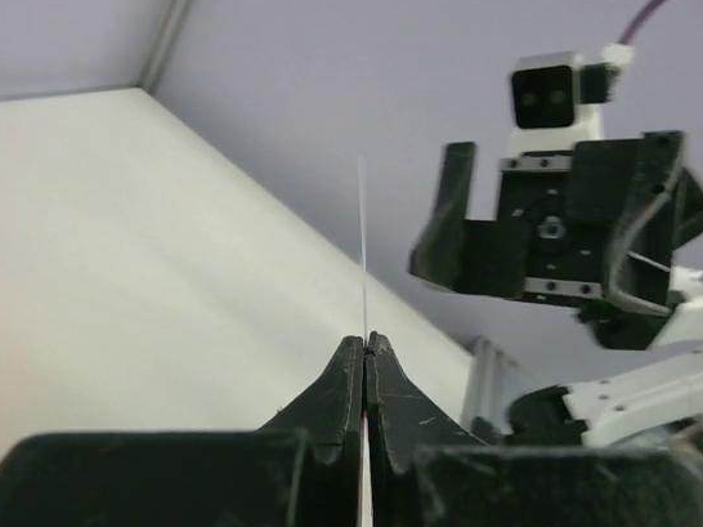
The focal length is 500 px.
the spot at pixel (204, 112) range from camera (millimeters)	873
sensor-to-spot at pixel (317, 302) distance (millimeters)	689
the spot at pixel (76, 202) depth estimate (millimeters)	568
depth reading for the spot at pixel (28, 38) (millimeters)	607
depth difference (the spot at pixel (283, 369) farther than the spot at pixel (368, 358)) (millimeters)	441
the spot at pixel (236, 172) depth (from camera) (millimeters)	820
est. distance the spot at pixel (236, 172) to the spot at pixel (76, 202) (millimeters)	291
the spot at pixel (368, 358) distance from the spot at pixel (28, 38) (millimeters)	684
